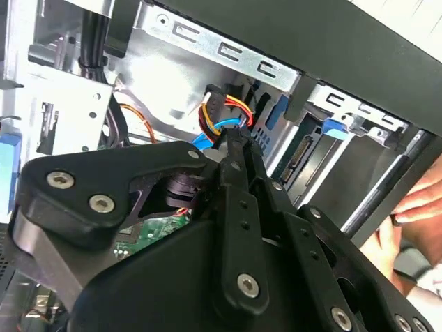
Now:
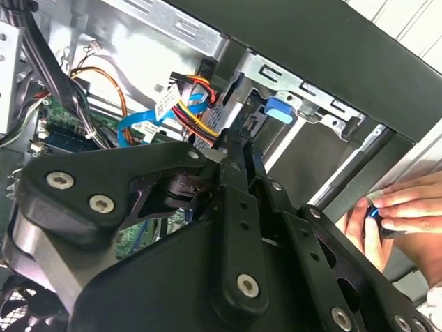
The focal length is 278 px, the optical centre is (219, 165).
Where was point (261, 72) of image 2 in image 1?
[328, 99]
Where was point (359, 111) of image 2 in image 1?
[405, 121]
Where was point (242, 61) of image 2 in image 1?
[313, 92]
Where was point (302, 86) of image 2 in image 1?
[360, 107]
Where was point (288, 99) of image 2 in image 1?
[342, 118]
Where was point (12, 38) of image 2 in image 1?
[105, 96]
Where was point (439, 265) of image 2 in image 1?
[440, 243]
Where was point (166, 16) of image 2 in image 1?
[252, 61]
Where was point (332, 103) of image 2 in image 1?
[383, 118]
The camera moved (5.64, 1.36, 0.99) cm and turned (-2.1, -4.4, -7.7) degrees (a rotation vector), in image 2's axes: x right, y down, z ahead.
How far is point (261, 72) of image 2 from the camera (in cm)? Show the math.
In image 1: (328, 99)
Lens distortion: small
With the camera's turn undone = (328, 99) rotated by (2.1, 4.4, 7.7) degrees = (364, 103)
Parallax in x = 364 - 261 = 103 px
Pixels from centre = 364 - 219 = 145 px
Depth = (focal length × move right - pixels from centre × move ahead) / parallax = (278 × 5.64 - 145 × 0.99) / 103 = (1567.92 - 143.55) / 103 = 1424.37 / 103 = 13.8 cm
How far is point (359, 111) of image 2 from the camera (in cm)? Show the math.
In image 1: (405, 121)
Lens distortion: small
With the camera's turn undone = (405, 121) rotated by (2.1, 4.4, 7.7) degrees = (444, 136)
Parallax in x = 444 - 359 = 85 px
Pixels from centre = 444 - 219 = 225 px
Depth = (focal length × move right - pixels from centre × move ahead) / parallax = (278 × 5.64 - 225 × 0.99) / 85 = (1567.92 - 222.75) / 85 = 1345.17 / 85 = 15.8 cm
